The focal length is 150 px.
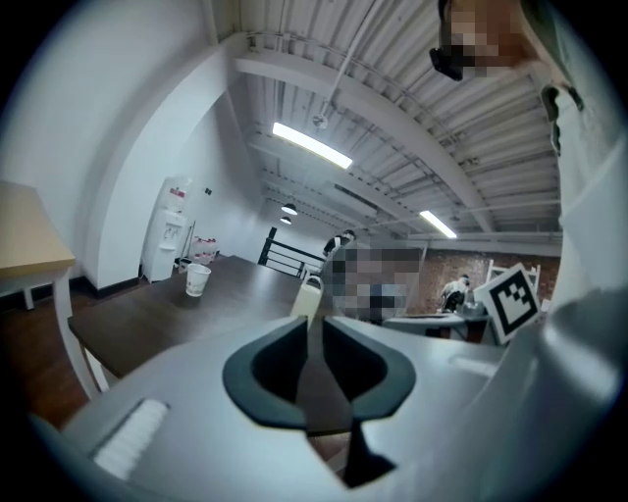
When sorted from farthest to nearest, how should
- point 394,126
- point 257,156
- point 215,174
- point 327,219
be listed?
point 327,219, point 257,156, point 215,174, point 394,126

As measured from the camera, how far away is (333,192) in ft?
11.71

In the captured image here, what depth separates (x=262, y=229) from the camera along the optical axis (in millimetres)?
4977

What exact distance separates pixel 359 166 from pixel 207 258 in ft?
11.43

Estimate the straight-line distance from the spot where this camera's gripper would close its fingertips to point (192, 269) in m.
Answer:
0.49

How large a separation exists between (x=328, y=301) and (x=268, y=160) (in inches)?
154.84

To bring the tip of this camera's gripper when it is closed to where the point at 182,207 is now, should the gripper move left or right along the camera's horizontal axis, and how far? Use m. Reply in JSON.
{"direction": "left", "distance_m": 1.539}

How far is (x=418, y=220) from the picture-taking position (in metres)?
3.41

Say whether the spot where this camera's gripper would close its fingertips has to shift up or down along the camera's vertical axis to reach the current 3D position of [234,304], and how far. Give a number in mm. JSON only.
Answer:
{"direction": "down", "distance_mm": 150}

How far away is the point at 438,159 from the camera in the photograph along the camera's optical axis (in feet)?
4.57

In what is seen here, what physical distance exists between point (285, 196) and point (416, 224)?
417.7 centimetres

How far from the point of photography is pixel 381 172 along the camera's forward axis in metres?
2.52

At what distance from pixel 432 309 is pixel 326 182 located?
4.26m

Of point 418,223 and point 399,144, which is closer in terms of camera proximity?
point 399,144

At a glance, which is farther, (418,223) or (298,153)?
(418,223)

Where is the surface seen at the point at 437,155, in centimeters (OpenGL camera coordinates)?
(155.1, 114.9, -137.8)

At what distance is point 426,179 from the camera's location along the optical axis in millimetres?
2114

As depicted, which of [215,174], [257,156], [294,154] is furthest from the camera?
[257,156]

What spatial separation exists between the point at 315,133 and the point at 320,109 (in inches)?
21.03

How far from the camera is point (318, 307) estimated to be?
2.462 ft

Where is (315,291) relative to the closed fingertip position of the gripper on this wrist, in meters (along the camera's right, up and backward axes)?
(-0.006, -0.059, -0.241)

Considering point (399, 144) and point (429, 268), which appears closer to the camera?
point (399, 144)

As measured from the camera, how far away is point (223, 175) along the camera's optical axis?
2.35m

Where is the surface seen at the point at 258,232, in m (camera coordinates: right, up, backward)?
(-1.951, 0.454, -4.961)

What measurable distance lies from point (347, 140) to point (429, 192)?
6.107 ft

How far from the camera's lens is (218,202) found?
8.519 ft

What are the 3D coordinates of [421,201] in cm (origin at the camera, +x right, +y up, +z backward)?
(236.3, 98.4, -279.1)
